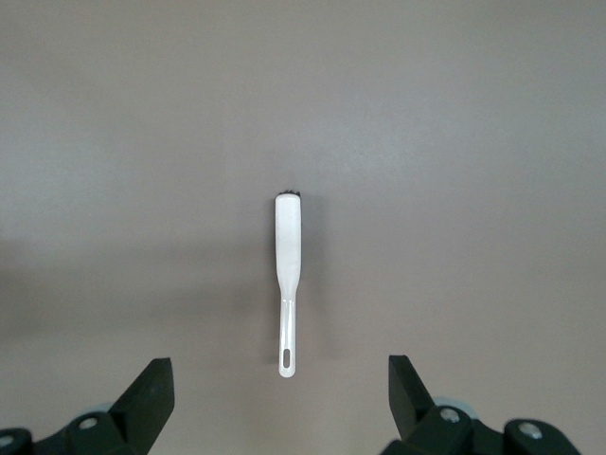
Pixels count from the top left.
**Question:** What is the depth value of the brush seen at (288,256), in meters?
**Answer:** 0.562 m

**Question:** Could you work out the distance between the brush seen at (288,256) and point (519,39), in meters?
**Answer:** 0.492 m

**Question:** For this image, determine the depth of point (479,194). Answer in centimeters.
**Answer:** 59.4 cm

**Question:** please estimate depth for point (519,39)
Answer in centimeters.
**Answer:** 56.4 cm

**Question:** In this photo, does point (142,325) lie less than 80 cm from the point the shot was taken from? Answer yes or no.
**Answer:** Yes

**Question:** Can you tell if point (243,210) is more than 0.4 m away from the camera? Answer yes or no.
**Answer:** Yes

